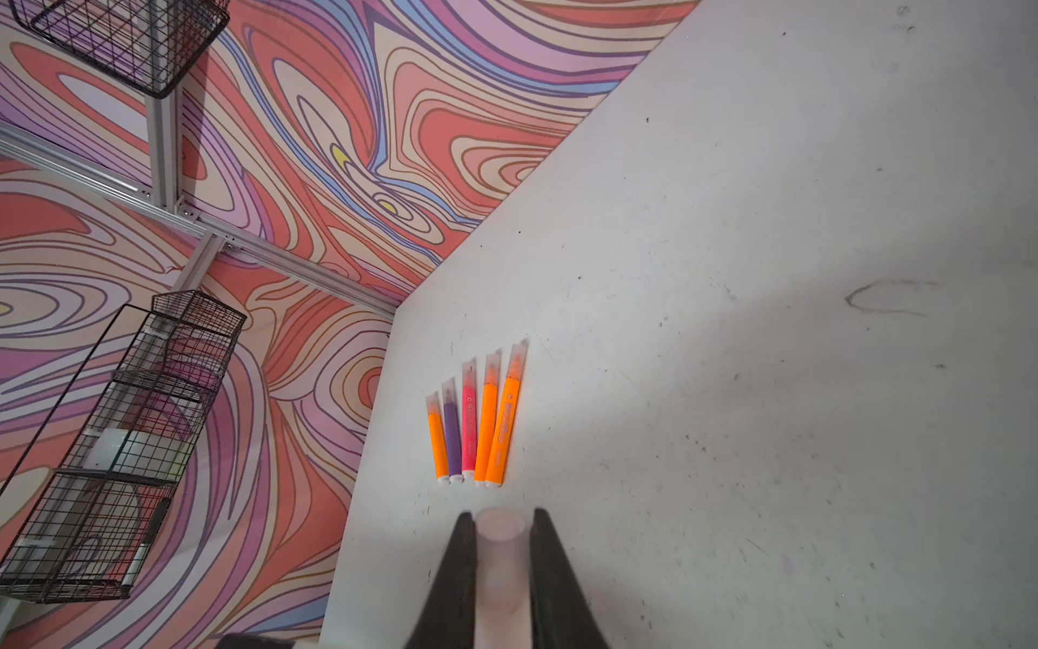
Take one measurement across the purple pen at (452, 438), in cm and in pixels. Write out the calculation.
Actual size ~ 13.2 cm
Edge pixels: (447, 380), (457, 482)
Size in pixels = sqrt((457 - 447)**2 + (482 - 380)**2) = 102 px
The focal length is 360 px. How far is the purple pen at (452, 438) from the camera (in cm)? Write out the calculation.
Depth = focal length * actual size / size in pixels = 360 * 13.2 / 102 = 46.6 cm
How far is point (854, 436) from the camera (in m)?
0.162
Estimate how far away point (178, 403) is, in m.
0.598
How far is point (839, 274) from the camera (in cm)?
18.7
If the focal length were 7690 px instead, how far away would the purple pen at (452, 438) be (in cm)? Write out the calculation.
Depth = focal length * actual size / size in pixels = 7690 * 13.2 / 102 = 995.2 cm
